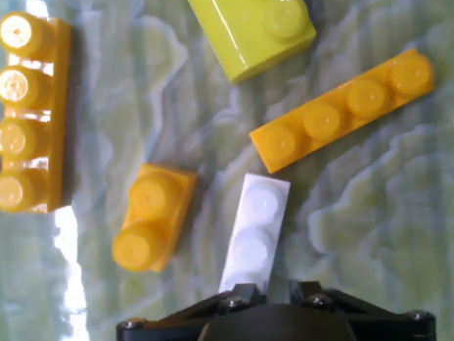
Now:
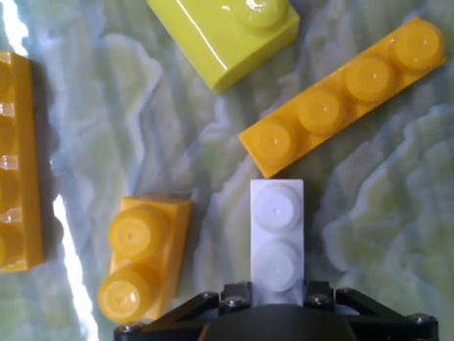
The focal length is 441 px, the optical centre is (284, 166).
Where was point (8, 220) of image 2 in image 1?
[36, 167]
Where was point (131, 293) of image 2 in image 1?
[143, 246]
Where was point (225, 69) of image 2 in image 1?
[245, 66]
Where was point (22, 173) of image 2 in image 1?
[53, 128]
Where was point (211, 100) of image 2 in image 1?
[227, 89]
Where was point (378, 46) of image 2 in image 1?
[378, 70]
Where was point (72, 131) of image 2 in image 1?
[101, 97]
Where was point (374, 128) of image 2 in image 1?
[365, 135]
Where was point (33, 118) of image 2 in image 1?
[68, 80]
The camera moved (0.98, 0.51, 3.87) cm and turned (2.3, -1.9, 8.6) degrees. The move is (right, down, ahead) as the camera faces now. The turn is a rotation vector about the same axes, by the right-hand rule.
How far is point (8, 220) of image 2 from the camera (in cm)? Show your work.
Match in image 1: (36, 167)
Lens distortion: small
With the camera's turn undone = (36, 167) rotated by (-2.3, 1.9, -8.6) degrees = (58, 220)
Shift in x = 58 − 8 = 50 px
Pixels from centre = 58 − 284 = -226 px
Depth = (focal length × move right − pixels from centre × move ahead) / shift = (441 × 0.98 − (-226) × 3.87) / 50 = (432.18 − (-874.62)) / 50 = 1306.8 / 50 = 26.1 cm
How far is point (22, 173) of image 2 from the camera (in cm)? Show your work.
Match in image 1: (53, 128)
Lens distortion: small
With the camera's turn undone = (53, 128) rotated by (-2.3, 1.9, -8.6) degrees = (70, 179)
Shift in x = 70 − 22 = 48 px
Pixels from centre = 70 − 284 = -214 px
Depth = (focal length × move right − pixels from centre × move ahead) / shift = (441 × 0.98 − (-214) × 3.87) / 48 = (432.18 − (-828.18)) / 48 = 1260.36 / 48 = 26.3 cm
